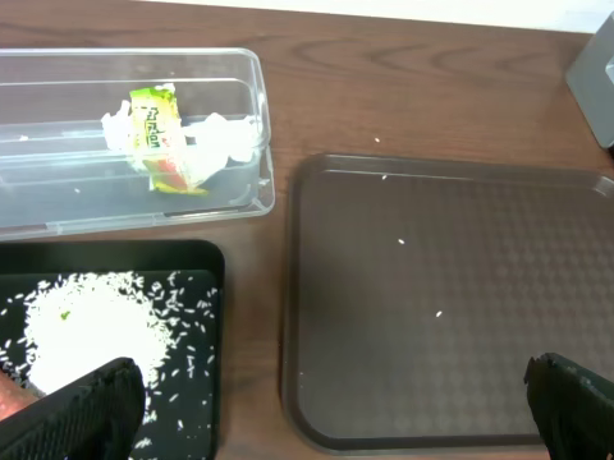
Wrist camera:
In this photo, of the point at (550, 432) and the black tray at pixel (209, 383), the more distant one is the black tray at pixel (209, 383).
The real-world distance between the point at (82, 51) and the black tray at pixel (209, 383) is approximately 12.5 inches.
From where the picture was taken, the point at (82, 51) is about 15.4 inches away.
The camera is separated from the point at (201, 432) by 12.7 inches.
